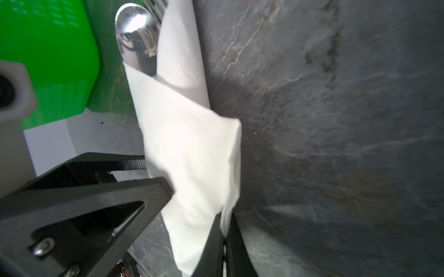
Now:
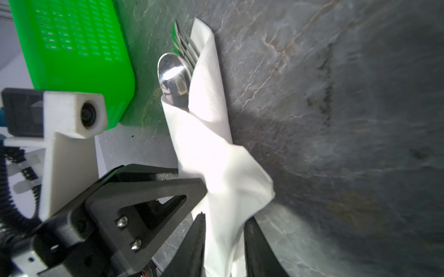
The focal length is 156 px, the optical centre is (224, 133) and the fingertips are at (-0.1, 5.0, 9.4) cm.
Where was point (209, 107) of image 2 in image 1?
[184, 71]
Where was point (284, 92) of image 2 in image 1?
[276, 48]
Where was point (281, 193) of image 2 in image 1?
[270, 178]
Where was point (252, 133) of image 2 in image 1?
[236, 107]
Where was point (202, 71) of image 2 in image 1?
[174, 21]
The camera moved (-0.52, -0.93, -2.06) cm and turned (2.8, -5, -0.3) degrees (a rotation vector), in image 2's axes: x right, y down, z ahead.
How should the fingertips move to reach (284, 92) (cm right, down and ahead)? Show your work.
Same point in image 1: (276, 48)
Lens distortion: small
Corrected for the turn = (276, 48) rotated by (-2.8, 5, 0.3) degrees = (291, 55)
Shift in y = 55 - 92 = -37 px
Pixels from centre = 55 - 133 = -78 px
Depth = (focal length × move down - pixels from centre × move ahead) / shift = (156 × (-0.93) - (-78) × (-2.06)) / (-37) = (-145.08 - 160.68) / (-37) = -305.76 / (-37) = 8.3 cm
Right of the camera ≈ 3.2 cm
Down from the camera ≈ -2.0 cm
Offset = (right, down, depth) - fingertips = (3.2, -2.0, 8.3) - (-0.1, 5.0, 9.4) = (3.3, -7.0, -1.1) cm
Between the fingers? no
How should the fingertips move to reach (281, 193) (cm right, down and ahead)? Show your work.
Same point in image 1: (270, 178)
Lens distortion: small
Corrected for the turn = (270, 178) rotated by (-2.8, 5, 0.3) degrees = (286, 188)
Shift in x = 286 - 281 = 5 px, too small to triangulate
Estimated depth ≈ 10.0 cm
Right of the camera ≈ 3.6 cm
Down from the camera ≈ 3.6 cm
Offset = (right, down, depth) - fingertips = (3.6, 3.6, 10.0) - (-0.1, 5.0, 9.4) = (3.7, -1.4, 0.6) cm
Between the fingers? maybe
